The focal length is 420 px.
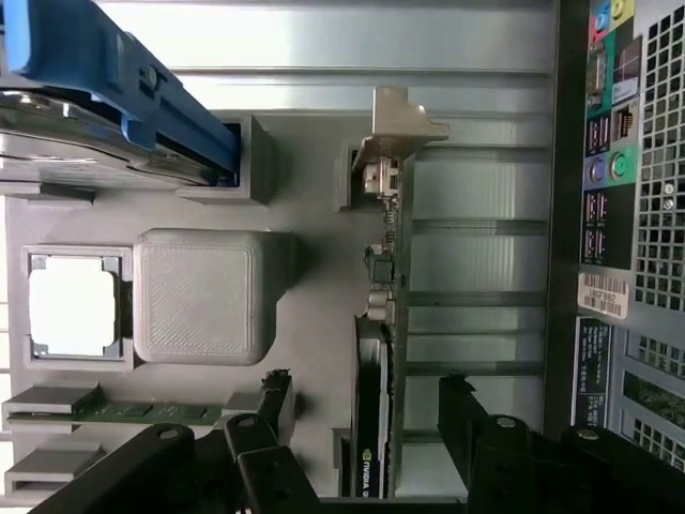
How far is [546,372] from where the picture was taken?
220mm

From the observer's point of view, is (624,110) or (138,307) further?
(624,110)

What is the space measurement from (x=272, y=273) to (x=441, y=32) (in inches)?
7.47

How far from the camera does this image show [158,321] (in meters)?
0.087

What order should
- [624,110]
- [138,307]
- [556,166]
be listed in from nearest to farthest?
[138,307], [624,110], [556,166]

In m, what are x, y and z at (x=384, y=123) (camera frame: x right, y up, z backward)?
(0.011, 0.034, -0.104)

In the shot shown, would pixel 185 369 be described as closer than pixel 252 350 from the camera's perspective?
No

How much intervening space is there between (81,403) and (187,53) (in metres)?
0.192

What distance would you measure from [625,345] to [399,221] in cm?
14.7

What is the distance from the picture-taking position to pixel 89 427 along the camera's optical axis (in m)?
0.231

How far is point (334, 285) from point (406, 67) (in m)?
0.122

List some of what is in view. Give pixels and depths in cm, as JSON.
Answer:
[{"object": "gpu", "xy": [387, 320], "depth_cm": 15.4}, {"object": "grey tray", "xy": [309, 320], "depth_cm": 22.9}]

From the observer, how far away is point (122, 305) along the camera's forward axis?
0.716 feet

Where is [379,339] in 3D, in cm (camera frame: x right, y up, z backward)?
(1.4, -2.9, -15.6)

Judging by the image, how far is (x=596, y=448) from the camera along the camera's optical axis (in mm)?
91

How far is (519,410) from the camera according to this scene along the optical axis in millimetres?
235

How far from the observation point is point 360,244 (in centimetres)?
22.6

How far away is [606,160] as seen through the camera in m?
0.193
